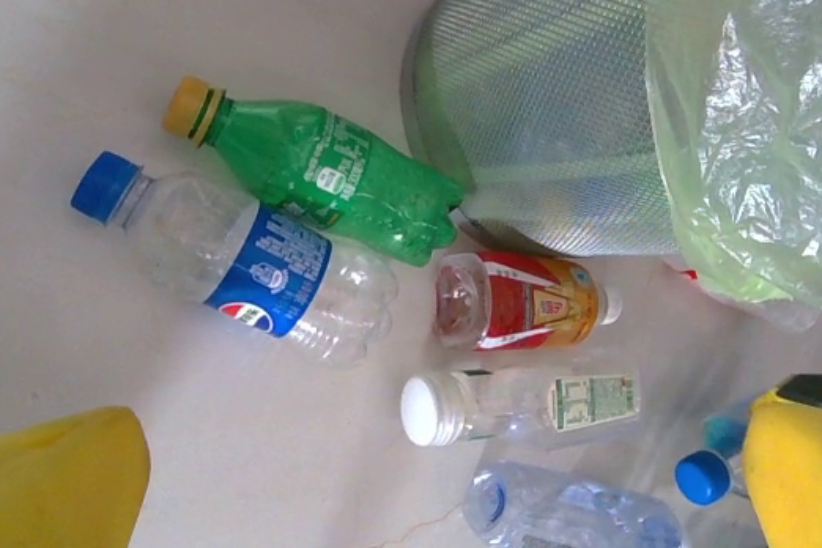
Which way does the translucent whitish plastic bottle located at (x=229, y=254) travel if it's shoved outward, away from the photo's middle, left or right?
=> left
Would a small leftward step of the gripper, as seen by the wrist camera, shrink its side-to-side gap to the green bottle located at (x=312, y=164)?
=> yes
If the camera had to face away from the translucent whitish plastic bottle located at (x=229, y=254), which way would it rotate, right or left?
=> right
